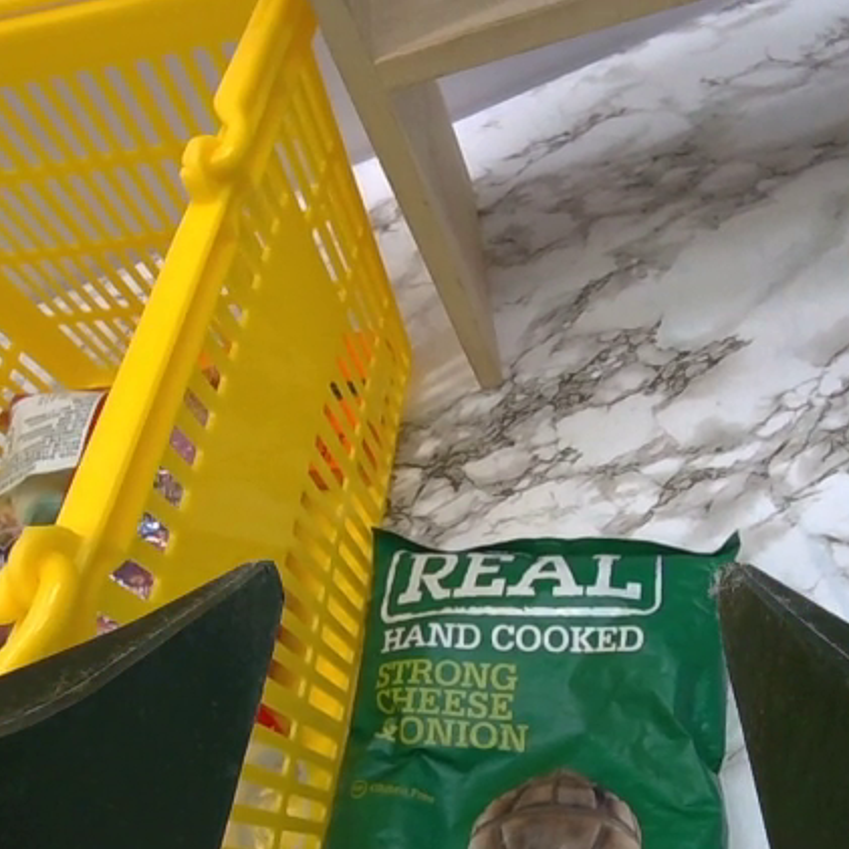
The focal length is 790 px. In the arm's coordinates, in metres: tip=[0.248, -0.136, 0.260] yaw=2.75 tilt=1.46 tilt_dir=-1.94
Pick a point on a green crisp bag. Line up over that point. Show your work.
Green crisp bag: at (531, 811)
Going straight down, the gripper lands at: (622, 799)
Gap right in the picture ~ -0.037 m
Gap up in the picture ~ -0.003 m
Picture right, in the arm's axes = (cos(yaw), sin(yaw)) = (cos(2.75), sin(2.75)) = (-0.924, 0.382)
Picture up, in the arm's axes = (-sin(yaw), cos(yaw)) = (-0.382, -0.924)
Move = gap right * picture right + gap up * picture up = -0.037 * (-0.924, 0.382) + (-0.003) * (-0.382, -0.924) = (0.035, -0.011) m
New position = tip + move = (0.248, -0.136) + (0.035, -0.011) = (0.283, -0.147) m
Distance to move = sqrt(0.035**2 + (-0.011)**2) = 0.037 m
Already lined up (within 0.02 m)? 0.037 >= 0.02, so no
